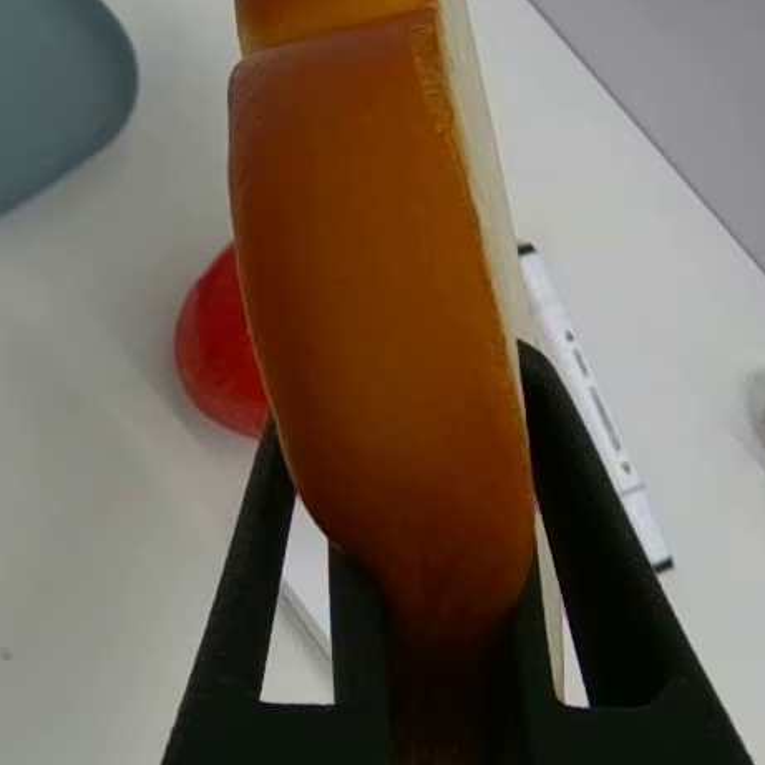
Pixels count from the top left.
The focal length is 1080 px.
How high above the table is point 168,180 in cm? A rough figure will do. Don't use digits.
zero centimetres
